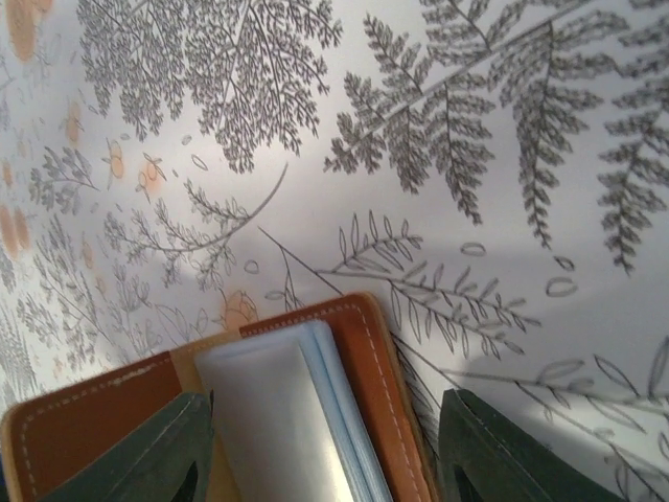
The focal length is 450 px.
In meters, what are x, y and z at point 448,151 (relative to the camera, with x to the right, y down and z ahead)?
(0.022, -0.019, 0.087)

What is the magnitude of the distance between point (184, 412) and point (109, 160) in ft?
0.477

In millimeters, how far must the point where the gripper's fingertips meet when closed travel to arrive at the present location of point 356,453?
20

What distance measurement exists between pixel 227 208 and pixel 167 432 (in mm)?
79

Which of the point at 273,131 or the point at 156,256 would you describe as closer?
the point at 273,131

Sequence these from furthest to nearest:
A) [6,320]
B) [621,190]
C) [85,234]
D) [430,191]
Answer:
[6,320] → [85,234] → [430,191] → [621,190]

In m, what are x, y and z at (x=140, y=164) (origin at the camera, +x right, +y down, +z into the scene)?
(-0.075, -0.033, 0.171)

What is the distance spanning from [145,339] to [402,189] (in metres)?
0.153

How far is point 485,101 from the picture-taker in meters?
0.081

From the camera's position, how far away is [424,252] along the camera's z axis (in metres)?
0.095

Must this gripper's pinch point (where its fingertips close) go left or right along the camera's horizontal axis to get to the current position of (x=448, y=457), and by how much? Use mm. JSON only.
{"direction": "right", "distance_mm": 25}

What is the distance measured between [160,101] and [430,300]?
0.116 metres

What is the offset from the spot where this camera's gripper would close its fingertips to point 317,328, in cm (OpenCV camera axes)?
(-0.3, -1.6, 1.4)

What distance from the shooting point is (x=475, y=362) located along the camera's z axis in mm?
92

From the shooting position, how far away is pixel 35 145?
0.821 ft

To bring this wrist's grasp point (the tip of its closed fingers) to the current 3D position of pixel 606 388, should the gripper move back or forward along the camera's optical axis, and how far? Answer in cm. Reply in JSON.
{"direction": "back", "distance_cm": 1.8}

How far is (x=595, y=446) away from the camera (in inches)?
3.13

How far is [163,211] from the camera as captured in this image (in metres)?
0.165

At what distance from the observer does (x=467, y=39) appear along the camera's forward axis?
81mm

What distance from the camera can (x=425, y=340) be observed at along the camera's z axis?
99 millimetres

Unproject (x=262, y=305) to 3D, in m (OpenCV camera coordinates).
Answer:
(-0.022, 0.017, 0.136)

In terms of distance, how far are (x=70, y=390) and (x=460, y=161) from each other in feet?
0.333

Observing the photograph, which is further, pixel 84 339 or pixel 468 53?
pixel 84 339

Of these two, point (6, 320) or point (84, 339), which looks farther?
point (6, 320)

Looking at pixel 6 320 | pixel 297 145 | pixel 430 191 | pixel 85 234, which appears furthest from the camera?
pixel 6 320

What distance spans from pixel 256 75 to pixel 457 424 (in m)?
0.097

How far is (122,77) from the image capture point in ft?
0.549
